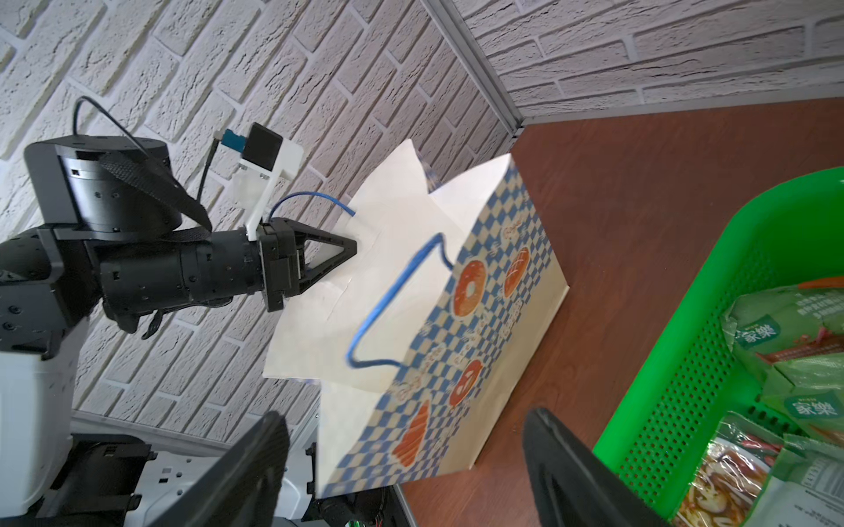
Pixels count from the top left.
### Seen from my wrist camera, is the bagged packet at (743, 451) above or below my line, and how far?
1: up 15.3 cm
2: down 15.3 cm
2

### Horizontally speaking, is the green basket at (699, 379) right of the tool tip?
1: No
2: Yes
2

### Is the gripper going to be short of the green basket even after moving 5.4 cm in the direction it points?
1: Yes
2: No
1

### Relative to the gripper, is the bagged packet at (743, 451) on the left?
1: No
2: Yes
1

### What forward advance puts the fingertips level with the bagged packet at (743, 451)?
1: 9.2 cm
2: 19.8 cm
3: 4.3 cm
1

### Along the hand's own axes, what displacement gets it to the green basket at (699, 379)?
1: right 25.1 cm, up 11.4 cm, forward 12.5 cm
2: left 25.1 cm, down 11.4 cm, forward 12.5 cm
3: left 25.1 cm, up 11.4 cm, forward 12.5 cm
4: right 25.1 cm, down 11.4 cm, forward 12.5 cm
4

